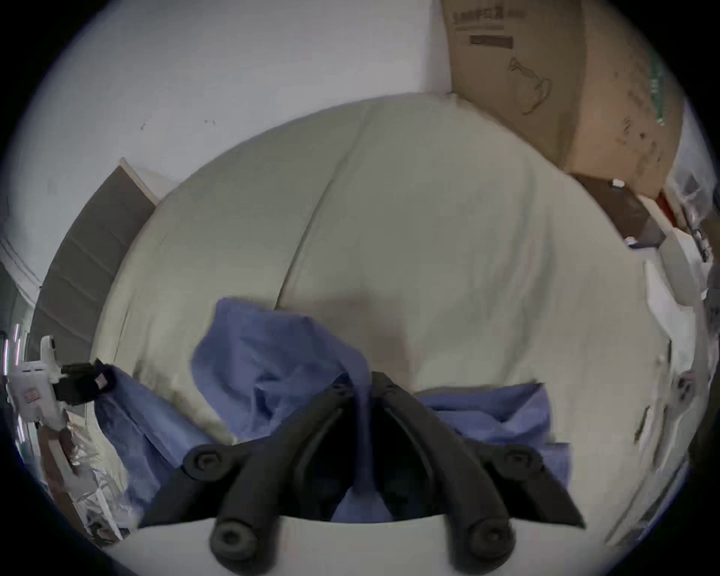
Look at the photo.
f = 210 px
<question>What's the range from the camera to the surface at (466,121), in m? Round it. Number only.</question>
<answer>0.32</answer>
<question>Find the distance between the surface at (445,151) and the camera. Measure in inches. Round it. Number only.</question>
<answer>11</answer>
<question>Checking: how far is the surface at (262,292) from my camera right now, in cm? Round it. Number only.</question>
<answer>21</answer>
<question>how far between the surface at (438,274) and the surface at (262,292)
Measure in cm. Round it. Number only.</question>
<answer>17</answer>
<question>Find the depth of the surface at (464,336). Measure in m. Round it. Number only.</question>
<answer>0.15</answer>
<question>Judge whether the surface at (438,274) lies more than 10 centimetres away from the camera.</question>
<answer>Yes.</answer>
